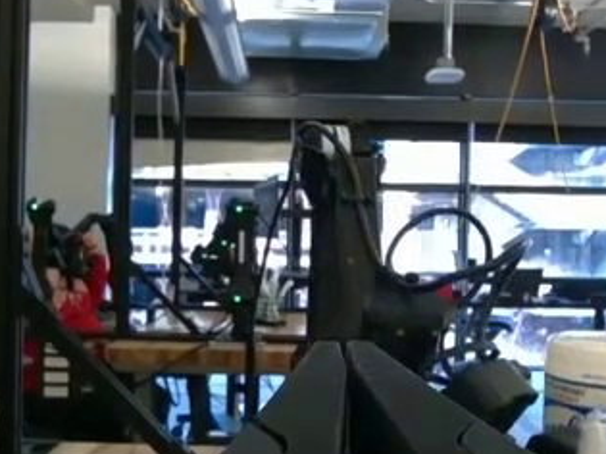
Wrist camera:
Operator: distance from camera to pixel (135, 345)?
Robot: 169.2 centimeters.
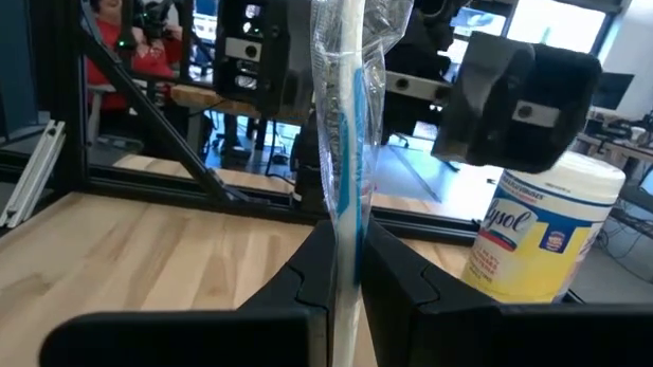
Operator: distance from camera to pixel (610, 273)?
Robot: 235.9 centimeters.
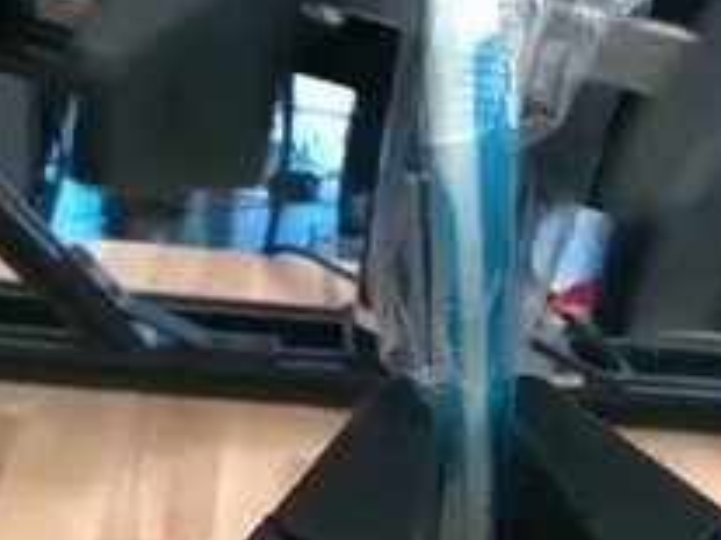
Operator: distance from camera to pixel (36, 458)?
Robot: 47.6 centimeters.
